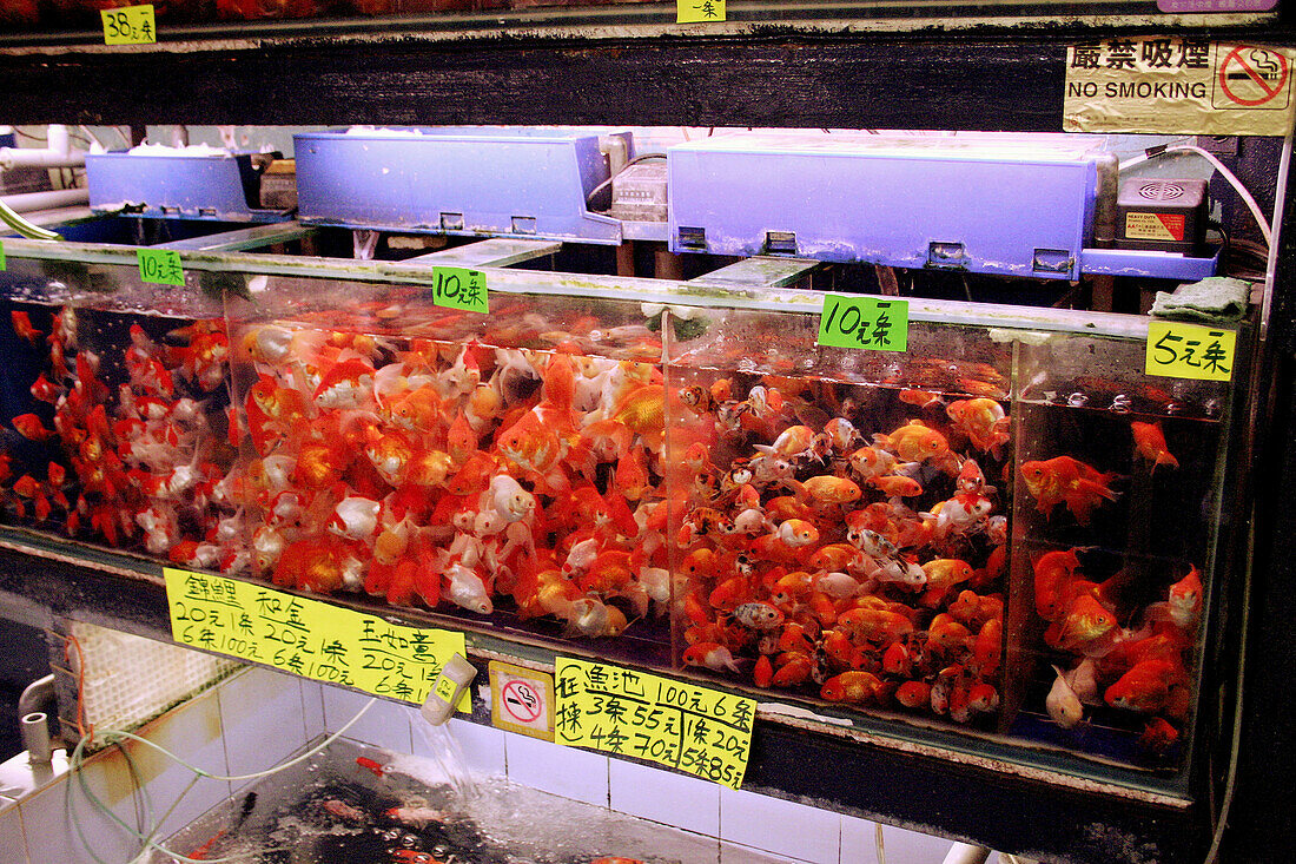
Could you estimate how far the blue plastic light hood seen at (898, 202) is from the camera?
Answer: roughly 1.30 metres
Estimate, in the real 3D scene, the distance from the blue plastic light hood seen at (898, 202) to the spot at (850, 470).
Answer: roughly 0.25 metres
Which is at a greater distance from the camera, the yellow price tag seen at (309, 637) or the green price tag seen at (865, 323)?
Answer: the yellow price tag
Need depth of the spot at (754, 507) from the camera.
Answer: roughly 1.31 metres
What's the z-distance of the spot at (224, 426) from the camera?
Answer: roughly 1.59 metres
